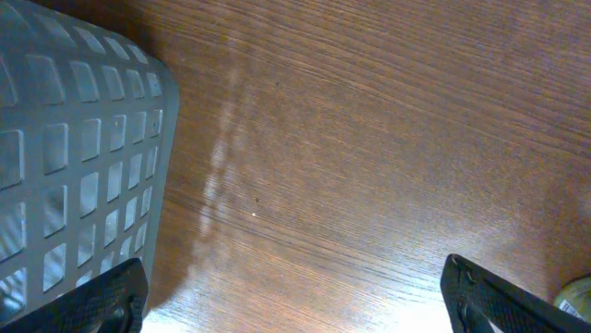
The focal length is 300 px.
Operator: What's the distance to the point at 488,299 from the camera position (millimetres)? Reply in plain English.
Robot: Close to 73 mm.
Operator: Distance of the point at 514,51 from the lens (millimetres)? Reply in plain English.
Robot: About 219 mm from the camera.
Operator: Is the point at 406,165 less than 440 mm away from where the picture was taken?
Robot: Yes.
Operator: Quick check: how far is the point at 281,124 from the point at 259,142 (millimetres)? Reply in plain English.
Robot: 26 mm
Operator: depth of the point at 259,142
(in millimetres) Reply in plain English.
Robot: It's 274 mm away.
